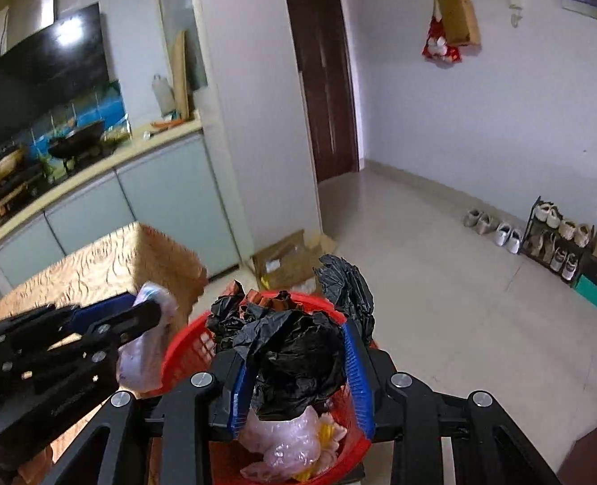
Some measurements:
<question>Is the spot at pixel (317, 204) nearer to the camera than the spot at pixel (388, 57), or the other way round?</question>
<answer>The spot at pixel (317, 204)</answer>
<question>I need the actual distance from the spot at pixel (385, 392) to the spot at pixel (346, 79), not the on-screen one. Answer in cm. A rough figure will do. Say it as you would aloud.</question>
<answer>Two hundred thirty centimetres</answer>
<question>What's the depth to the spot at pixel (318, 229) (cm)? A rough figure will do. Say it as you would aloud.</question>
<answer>One hundred twenty-two centimetres</answer>
